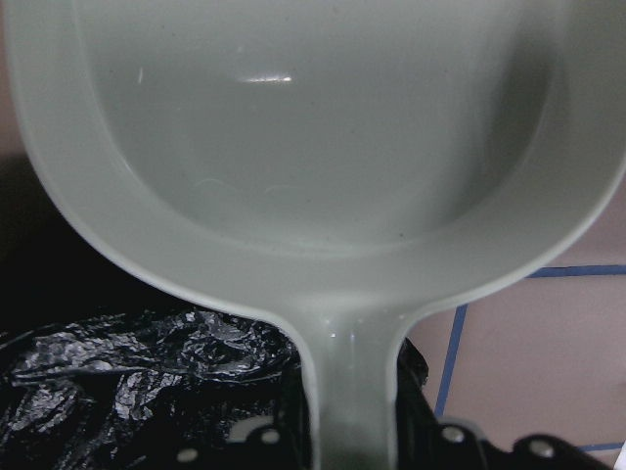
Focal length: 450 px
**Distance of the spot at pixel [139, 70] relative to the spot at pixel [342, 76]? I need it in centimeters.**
Around 8.5 centimeters.

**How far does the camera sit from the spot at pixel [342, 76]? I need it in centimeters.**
Roughly 19.6 centimeters from the viewpoint.

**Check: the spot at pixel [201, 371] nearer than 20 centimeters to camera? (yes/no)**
No.

